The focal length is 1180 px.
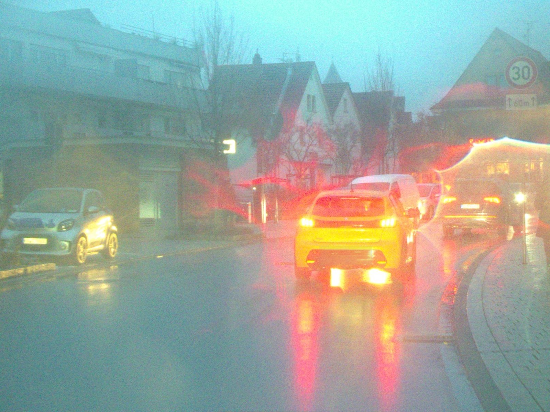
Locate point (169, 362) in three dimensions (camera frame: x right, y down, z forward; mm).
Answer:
(-911, 1350, 10197)

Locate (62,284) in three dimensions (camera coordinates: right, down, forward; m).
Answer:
(-4.16, 1.54, 23.09)

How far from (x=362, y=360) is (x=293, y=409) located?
9.26m

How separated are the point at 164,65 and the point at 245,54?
3523cm

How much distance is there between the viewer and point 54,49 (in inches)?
2320

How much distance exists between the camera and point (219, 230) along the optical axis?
3464cm

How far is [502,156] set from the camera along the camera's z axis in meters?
21.0

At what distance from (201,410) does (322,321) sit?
9.48 meters

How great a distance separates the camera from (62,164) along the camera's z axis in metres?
37.6

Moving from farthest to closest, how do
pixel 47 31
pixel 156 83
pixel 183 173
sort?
pixel 156 83
pixel 47 31
pixel 183 173

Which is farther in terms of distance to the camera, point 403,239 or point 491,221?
point 491,221

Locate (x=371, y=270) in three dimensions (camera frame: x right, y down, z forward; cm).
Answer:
(142, 95, 1733)

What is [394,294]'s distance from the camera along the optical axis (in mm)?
17197

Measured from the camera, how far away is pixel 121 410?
7788mm

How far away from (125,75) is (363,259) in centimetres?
4911

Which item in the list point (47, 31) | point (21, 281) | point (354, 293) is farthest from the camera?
point (47, 31)

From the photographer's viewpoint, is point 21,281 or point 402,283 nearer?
point 402,283

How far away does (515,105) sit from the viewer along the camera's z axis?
20922 millimetres

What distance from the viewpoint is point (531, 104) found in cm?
2083

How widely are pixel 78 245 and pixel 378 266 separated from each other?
8.01 m

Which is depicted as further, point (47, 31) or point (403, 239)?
point (47, 31)

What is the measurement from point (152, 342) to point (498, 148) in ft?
36.6

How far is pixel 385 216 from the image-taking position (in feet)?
57.1
